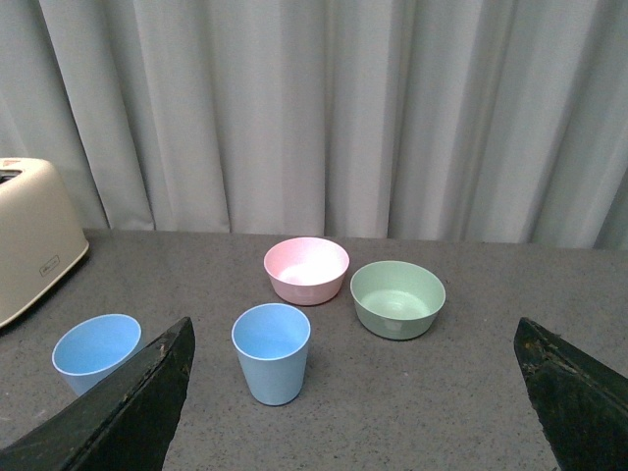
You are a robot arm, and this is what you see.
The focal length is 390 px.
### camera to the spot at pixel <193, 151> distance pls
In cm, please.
~61.1 centimeters

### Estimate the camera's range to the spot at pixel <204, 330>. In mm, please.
~495 millimeters

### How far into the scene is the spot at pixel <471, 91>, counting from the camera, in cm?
~56.6 centimeters

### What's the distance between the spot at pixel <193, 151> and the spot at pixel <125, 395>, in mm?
~587 millimeters

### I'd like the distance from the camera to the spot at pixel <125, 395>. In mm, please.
~71 millimeters

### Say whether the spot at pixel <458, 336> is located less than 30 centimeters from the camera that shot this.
no

